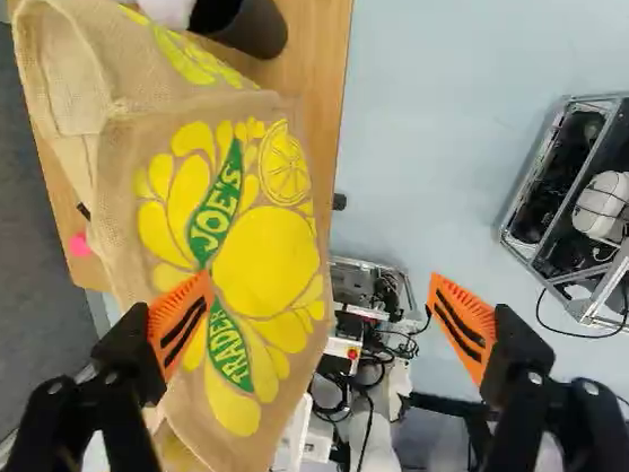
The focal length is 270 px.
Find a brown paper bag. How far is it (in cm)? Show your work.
Pixel: (182, 157)
Endpoints: (114, 4), (294, 408)
Span in pixels = √((294 - 114)² + (408 - 4)²) = 442 px
Real span ≈ 43.0 cm
Depth = focal length × real span / span in pixels = 270 × 43.0 / 442 = 26.3 cm
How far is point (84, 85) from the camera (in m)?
0.195
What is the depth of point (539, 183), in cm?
95.5
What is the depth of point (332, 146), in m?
0.441
